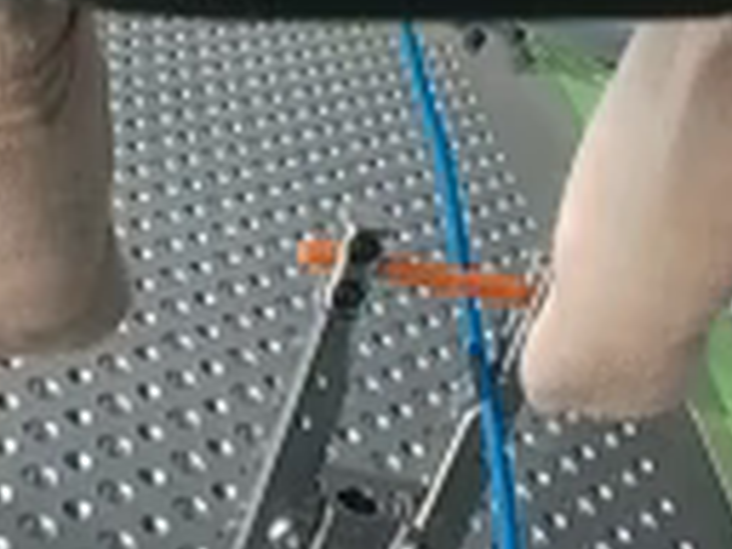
Question: I want to know how far pixel (729,546) is from the clip post at (317,483). In cm, please.
Answer: 30.5 cm.

Question: If you stretched a string from pixel (191,54) straight to pixel (368,71), how long would it be, in cm?
Answer: 9.2 cm.

Question: How far back from the lens is the clip post at (317,483), in cm?
Answer: 24.7 cm.

Question: Tell me how far into the scene pixel (551,180) sits, measured from the camera. In cm, please.
Answer: 73.5 cm.

